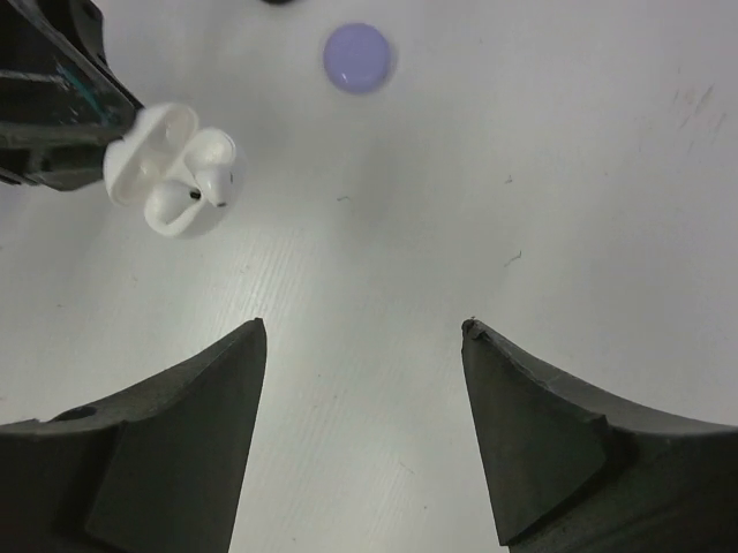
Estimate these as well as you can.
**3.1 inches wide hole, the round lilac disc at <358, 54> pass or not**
Yes.

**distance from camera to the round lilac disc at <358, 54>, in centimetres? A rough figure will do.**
32

